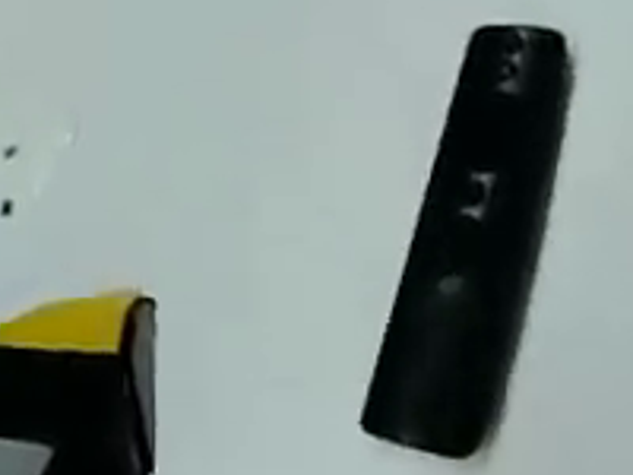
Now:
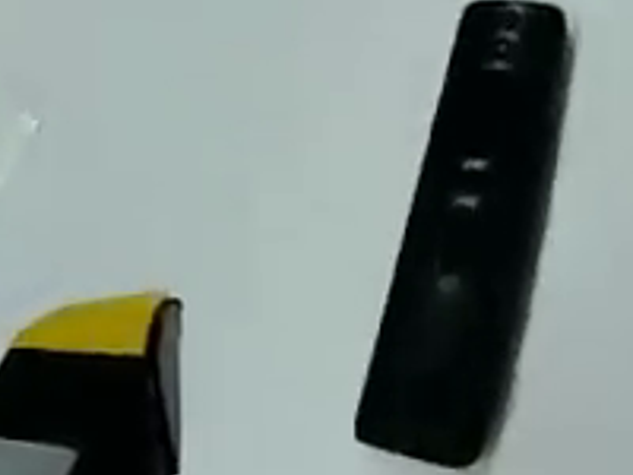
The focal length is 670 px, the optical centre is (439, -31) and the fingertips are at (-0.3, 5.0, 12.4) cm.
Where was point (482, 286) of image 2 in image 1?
[484, 288]
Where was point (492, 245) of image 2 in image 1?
[493, 248]
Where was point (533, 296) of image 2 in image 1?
[531, 295]
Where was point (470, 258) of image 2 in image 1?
[472, 261]
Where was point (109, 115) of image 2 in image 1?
[137, 130]
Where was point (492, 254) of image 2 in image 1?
[493, 257]
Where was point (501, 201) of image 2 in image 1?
[503, 209]
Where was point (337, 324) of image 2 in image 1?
[341, 325]
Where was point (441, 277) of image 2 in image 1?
[443, 279]
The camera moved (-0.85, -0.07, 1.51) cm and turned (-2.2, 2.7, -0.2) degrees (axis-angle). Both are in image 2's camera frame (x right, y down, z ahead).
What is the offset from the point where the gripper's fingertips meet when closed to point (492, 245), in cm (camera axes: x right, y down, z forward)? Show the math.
Same point in image 1: (493, 248)
Lens distortion: noticeable, but triangulation still works here
Corrected for the turn = (493, 248) rotated by (2.2, -2.7, 0.2) degrees = (460, 218)
Disparity in x = 460 - 492 = -32 px
Pixels from centre = 460 - 439 = 21 px
Depth = (focal length · move right - pixels from centre · move ahead) / disparity = (670 · (-0.85) - 21 · 1.51) / (-32) = (-569.5 - 31.71) / (-32) = -601.21 / (-32) = 18.8 cm
Right of the camera ≈ 1.6 cm
Down from the camera ≈ 8.2 cm
Offset = (right, down, depth) - fingertips = (1.6, 8.2, 18.8) - (-0.3, 5.0, 12.4) = (1.9, 3.2, 6.4) cm
Between the fingers? no
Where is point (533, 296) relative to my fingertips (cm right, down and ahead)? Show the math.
Same point in image 1: (531, 295)
Lens distortion: noticeable, but triangulation still works here
Corrected for the turn = (531, 295) rotated by (2.2, -2.7, 0.2) degrees = (497, 262)
Disparity in x = 497 - 533 = -36 px
Pixels from centre = 497 - 439 = 58 px
Depth = (focal length · move right - pixels from centre · move ahead) / disparity = (670 · (-0.85) - 58 · 1.51) / (-36) = (-569.5 - 87.58) / (-36) = -657.08 / (-36) = 18.3 cm
Right of the camera ≈ 2.8 cm
Down from the camera ≈ 9.8 cm
Offset = (right, down, depth) - fingertips = (2.8, 9.8, 18.3) - (-0.3, 5.0, 12.4) = (3.1, 4.8, 5.9) cm
Between the fingers? no
